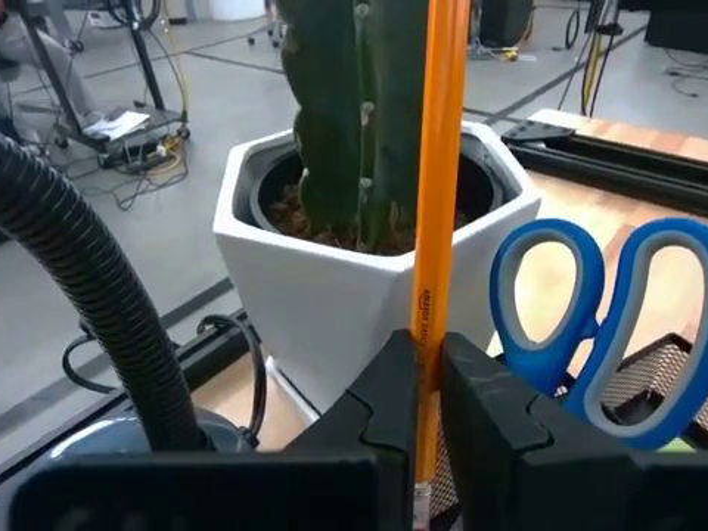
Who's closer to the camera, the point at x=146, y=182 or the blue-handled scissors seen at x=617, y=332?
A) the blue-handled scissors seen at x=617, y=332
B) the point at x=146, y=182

A

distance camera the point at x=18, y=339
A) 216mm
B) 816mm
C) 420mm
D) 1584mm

D

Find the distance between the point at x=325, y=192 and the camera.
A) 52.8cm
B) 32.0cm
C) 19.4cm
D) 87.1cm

C

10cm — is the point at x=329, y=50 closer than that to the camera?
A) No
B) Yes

A

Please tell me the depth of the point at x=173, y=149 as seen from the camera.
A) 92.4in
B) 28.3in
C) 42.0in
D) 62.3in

A

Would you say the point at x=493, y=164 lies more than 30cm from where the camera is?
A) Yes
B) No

B

